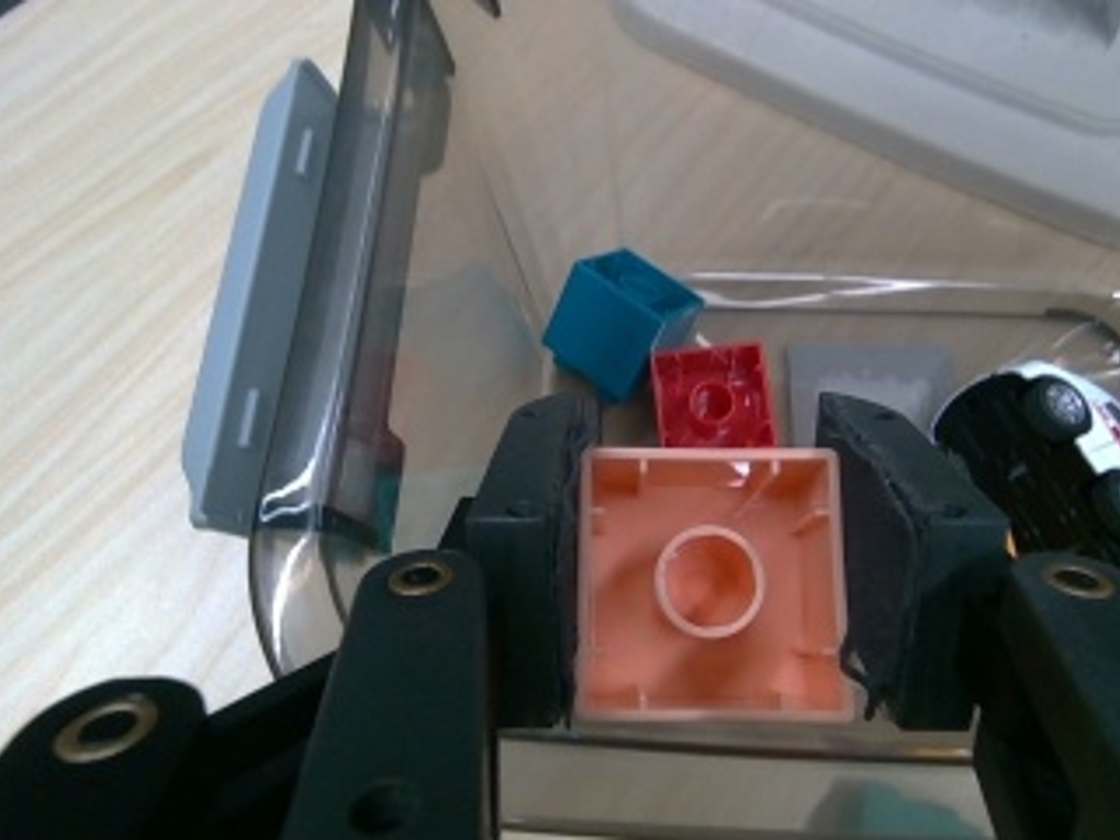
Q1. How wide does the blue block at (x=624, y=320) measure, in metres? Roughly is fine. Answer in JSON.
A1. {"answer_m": 0.03}

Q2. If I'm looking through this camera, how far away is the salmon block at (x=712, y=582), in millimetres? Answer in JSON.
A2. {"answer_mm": 91}

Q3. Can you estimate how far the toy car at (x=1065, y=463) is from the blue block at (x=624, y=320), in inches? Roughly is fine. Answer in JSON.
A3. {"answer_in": 5}

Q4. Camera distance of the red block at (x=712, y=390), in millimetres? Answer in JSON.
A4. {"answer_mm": 211}

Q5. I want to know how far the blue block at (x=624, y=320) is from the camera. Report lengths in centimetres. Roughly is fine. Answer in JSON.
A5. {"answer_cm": 21}

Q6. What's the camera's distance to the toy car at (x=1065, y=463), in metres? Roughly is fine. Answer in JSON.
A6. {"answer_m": 0.19}

